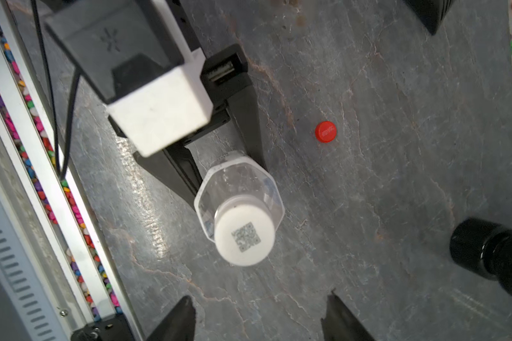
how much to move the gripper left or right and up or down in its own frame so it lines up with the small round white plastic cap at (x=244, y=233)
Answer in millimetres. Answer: 7 to the left, 24 up
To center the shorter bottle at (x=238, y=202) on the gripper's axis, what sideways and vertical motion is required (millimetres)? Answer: 10 to the left, 35 up
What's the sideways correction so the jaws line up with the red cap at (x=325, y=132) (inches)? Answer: 3.8 to the right
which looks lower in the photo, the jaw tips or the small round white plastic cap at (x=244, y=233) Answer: the jaw tips
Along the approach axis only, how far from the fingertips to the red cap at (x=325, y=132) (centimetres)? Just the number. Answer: 25.4
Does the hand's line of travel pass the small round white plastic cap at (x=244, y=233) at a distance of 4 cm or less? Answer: yes
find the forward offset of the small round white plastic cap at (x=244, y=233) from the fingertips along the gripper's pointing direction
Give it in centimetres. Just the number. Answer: 2.0
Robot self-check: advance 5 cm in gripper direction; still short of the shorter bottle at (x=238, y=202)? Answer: no
